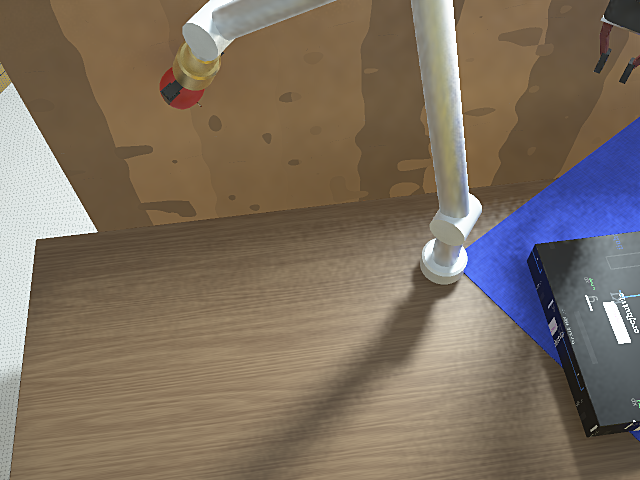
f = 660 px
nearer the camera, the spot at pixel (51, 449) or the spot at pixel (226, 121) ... The spot at pixel (51, 449)
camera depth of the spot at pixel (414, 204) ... 1153mm
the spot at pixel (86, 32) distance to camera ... 1066mm
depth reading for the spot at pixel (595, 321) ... 968mm
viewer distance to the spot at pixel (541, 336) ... 1016mm
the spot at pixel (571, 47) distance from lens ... 1239mm
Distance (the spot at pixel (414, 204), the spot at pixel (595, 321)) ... 354mm
